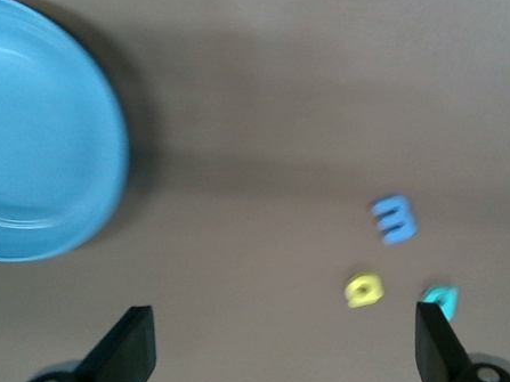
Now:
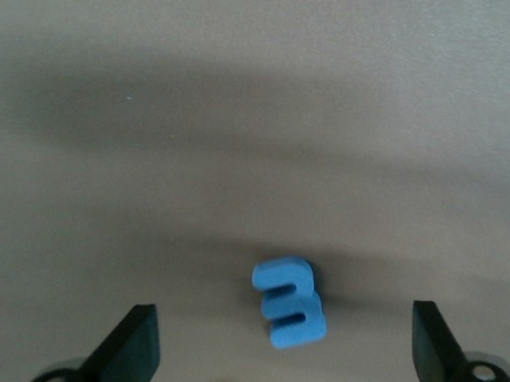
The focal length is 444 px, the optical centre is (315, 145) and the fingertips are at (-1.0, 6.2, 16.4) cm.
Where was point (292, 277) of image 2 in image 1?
[395, 205]
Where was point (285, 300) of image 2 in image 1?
[391, 218]
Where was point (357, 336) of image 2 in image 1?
[432, 234]
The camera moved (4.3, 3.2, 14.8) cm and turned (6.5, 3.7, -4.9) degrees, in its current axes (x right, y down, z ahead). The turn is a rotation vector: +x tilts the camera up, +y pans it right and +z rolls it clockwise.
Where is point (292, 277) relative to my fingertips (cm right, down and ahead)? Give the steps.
Match in image 1: (395, 205)
Lens distortion: small
Without the rotation = (395, 205) rotated by (-6.5, -3.7, 4.9) degrees = (360, 262)
Parallax in x = 360 - 292 = 68 px
Pixels from centre = 360 - 315 = 45 px
Depth = (focal length * move right - pixels from centre * move ahead) / parallax = (444 * 4.3 - 45 * 14.8) / 68 = (1909.2 - 666) / 68 = 1243.2 / 68 = 18.3 cm
Right of the camera = (x - centre x) * depth / focal length = (292 - 315) * 18.3 / 444 = -0.9 cm
Down from the camera = (y - centre y) * depth / focal length = (277 - 145) * 18.3 / 444 = 5.4 cm
Offset = (right, down, depth) - fingertips = (-0.9, 5.4, 18.3) - (-1.0, 6.2, 16.4) = (0.1, -0.8, 1.9) cm
Is that point where the fingertips would close? no
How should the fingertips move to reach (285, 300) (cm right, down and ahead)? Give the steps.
Match in image 1: (391, 218)
Lens distortion: small
Without the rotation = (391, 218) rotated by (-6.5, -3.7, 4.9) degrees = (355, 275)
Parallax in x = 355 - 285 = 70 px
Pixels from centre = 355 - 315 = 40 px
Depth = (focal length * move right - pixels from centre * move ahead) / parallax = (444 * 4.3 - 40 * 14.8) / 70 = (1909.2 - 592) / 70 = 1317.2 / 70 = 18.8 cm
Right of the camera = (x - centre x) * depth / focal length = (285 - 315) * 18.8 / 444 = -1.3 cm
Down from the camera = (y - centre y) * depth / focal length = (300 - 145) * 18.8 / 444 = 6.6 cm
Offset = (right, down, depth) - fingertips = (-1.3, 6.6, 18.8) - (-1.0, 6.2, 16.4) = (-0.3, 0.4, 2.4) cm
Is that point where the fingertips would close? no
